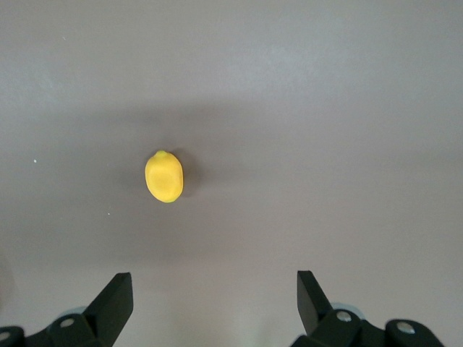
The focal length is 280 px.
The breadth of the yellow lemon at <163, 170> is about six centimetres.
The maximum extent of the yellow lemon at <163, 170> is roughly nine centimetres.
